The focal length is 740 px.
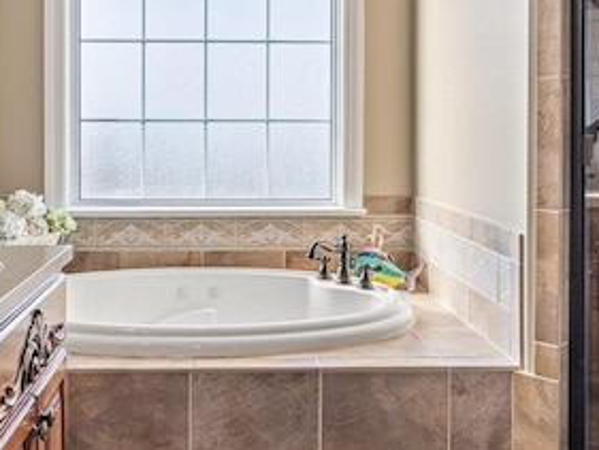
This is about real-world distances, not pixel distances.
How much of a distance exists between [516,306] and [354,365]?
484 millimetres

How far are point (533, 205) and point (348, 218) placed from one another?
48.3 inches

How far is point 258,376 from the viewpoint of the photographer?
206 centimetres

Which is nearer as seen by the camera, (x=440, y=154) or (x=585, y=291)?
(x=585, y=291)

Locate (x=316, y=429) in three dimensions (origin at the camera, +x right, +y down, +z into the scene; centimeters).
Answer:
(4, 55, 209)

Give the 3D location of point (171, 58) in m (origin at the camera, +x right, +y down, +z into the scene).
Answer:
(-0.57, -0.74, 3.19)

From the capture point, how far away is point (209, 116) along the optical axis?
322cm

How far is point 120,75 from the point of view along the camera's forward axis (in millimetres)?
3173

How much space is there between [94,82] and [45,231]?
73cm

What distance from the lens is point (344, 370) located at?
6.84 feet

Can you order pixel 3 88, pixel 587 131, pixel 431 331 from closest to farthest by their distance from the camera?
1. pixel 587 131
2. pixel 431 331
3. pixel 3 88

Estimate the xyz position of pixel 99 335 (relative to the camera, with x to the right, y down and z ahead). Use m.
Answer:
(-0.57, 0.31, 2.11)

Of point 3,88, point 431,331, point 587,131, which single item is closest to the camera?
point 587,131

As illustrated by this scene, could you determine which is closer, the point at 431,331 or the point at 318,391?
the point at 318,391

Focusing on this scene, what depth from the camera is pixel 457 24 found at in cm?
259

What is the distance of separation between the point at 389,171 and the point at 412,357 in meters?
1.20

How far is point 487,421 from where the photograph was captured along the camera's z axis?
7.02 feet

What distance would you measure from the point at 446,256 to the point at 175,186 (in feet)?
3.97

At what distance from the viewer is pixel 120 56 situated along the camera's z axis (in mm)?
3162

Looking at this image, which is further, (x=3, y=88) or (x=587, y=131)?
(x=3, y=88)

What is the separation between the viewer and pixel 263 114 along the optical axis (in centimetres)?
324

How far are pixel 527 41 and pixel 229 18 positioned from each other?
1554 millimetres

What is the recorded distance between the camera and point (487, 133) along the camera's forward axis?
7.68ft
